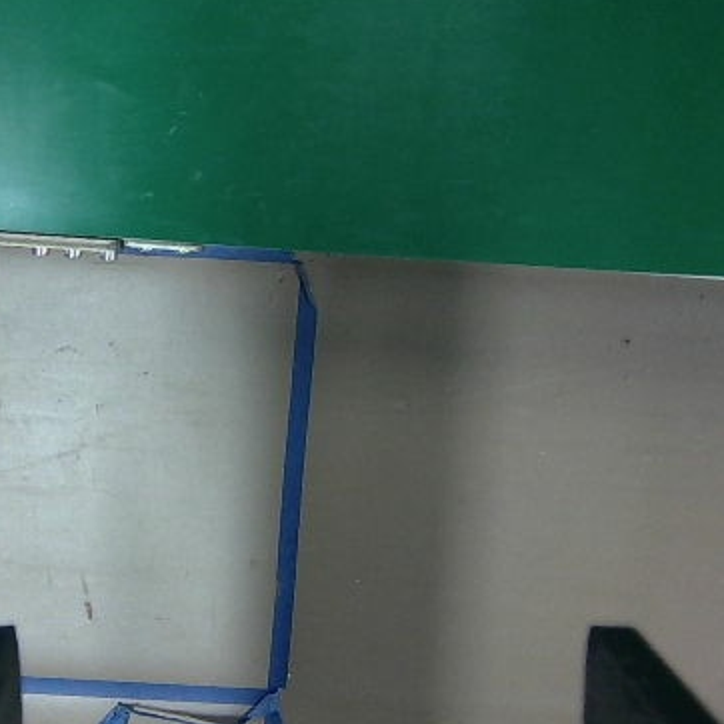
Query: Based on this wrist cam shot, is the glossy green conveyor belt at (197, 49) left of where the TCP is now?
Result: Yes
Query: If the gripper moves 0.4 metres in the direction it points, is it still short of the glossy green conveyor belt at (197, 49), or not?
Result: No
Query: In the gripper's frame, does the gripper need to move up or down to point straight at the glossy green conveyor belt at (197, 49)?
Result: Up
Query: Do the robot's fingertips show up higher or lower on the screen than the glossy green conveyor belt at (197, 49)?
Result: Lower
